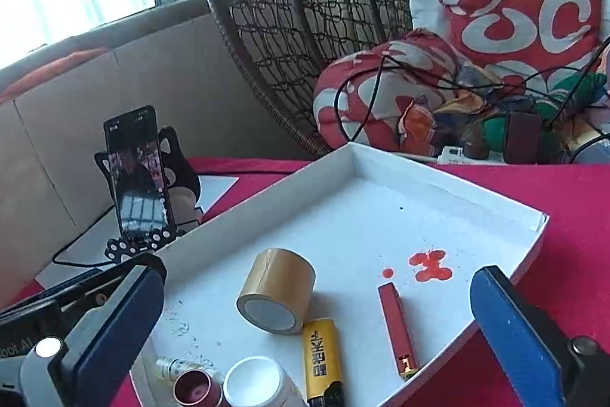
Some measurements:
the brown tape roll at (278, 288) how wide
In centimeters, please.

4.9 centimeters

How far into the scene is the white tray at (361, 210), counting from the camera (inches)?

15.0 inches

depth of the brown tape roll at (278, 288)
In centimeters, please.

24.9 centimeters

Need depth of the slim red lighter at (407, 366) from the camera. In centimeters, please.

19.7 centimeters

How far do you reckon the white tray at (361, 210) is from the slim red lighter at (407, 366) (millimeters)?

198 millimeters

